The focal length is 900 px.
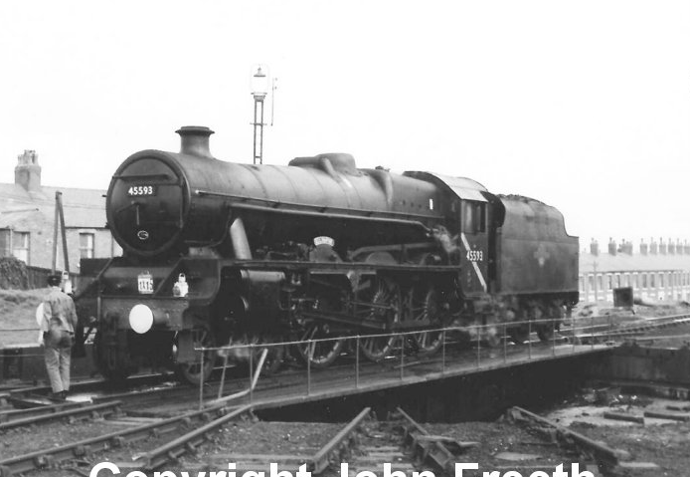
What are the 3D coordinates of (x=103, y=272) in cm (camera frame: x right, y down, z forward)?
(-356, 50, 1317)

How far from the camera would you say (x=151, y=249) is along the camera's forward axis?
13235 mm

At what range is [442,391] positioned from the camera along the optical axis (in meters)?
15.4

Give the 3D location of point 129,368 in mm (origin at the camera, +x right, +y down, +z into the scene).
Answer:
(-3091, 1870, 12816)

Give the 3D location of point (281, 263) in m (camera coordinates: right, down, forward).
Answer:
(-0.97, 0.38, 13.70)

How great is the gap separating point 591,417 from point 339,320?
16.0 feet

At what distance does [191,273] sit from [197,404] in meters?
2.28

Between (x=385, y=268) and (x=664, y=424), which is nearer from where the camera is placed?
(x=664, y=424)

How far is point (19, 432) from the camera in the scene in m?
9.63

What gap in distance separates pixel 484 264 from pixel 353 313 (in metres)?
5.07

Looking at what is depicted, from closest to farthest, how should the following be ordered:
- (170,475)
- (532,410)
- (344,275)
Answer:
(170,475) → (344,275) → (532,410)

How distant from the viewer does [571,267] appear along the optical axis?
78.1 feet

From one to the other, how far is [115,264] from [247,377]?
267 cm

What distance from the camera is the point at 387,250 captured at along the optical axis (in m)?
17.2

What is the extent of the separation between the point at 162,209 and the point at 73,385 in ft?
9.47

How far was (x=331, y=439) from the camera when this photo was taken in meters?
9.60

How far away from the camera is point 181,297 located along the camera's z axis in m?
12.1

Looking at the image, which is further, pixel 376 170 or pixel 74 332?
pixel 376 170

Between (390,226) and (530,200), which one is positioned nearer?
(390,226)

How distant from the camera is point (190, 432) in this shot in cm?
930

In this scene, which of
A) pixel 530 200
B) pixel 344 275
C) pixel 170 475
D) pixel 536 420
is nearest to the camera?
pixel 170 475

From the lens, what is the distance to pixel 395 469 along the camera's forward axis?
28.2ft

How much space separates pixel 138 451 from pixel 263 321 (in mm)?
4784
